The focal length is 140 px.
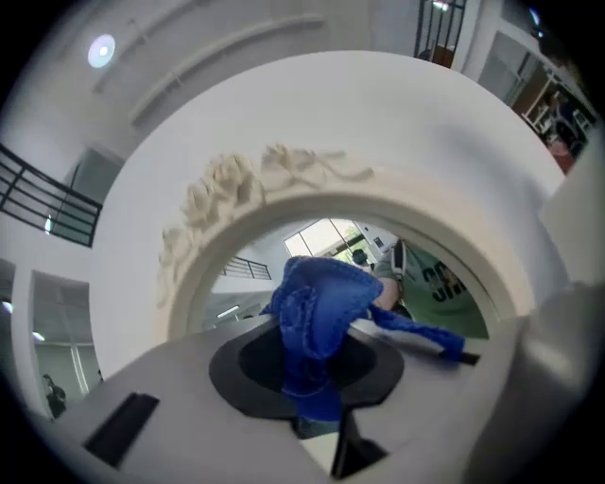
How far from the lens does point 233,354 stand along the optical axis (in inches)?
2.11

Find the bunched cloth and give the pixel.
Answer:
(317,311)

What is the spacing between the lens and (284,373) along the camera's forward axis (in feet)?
0.243

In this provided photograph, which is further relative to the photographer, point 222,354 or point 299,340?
point 299,340

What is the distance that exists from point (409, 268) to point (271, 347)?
0.605 metres

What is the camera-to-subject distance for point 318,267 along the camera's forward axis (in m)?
0.094

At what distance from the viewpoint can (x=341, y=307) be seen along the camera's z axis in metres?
0.078

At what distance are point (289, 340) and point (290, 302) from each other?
2.4 cm

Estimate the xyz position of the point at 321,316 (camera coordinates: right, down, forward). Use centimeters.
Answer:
(1.2, 4.4, 7.8)

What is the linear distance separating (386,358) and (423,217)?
0.112 meters

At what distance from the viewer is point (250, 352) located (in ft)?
0.206

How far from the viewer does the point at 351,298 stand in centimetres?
8.0

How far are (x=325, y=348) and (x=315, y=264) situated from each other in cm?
5.2

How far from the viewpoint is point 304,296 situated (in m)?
0.086

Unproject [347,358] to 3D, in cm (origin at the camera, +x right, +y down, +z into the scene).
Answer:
(2.7, 6.9, 6.8)

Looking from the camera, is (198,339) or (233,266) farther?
(233,266)

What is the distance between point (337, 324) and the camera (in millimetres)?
75
